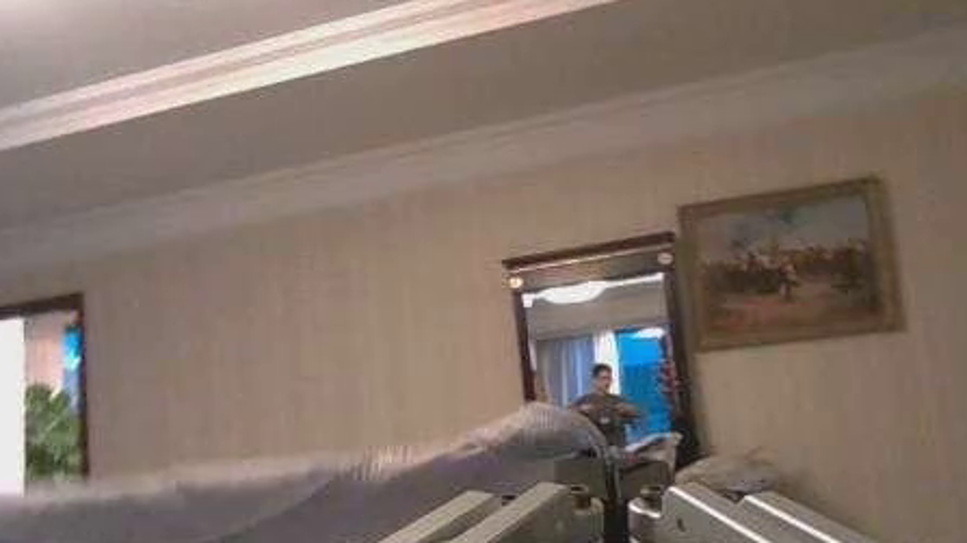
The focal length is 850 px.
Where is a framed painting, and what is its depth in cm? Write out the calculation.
Position in the image: (790, 262)
Edge pixels: (678, 282), (892, 252)
Span in pixels = √((892 − 678)² + (282 − 252)²) = 216 px
Physical span ≈ 86.5 cm
Distance = focal length × physical span ÷ span in pixels = 850 × 86.5 ÷ 216 = 340.4 cm
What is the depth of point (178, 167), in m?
3.919
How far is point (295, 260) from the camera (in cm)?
414.0
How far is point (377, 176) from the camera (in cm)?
406.8
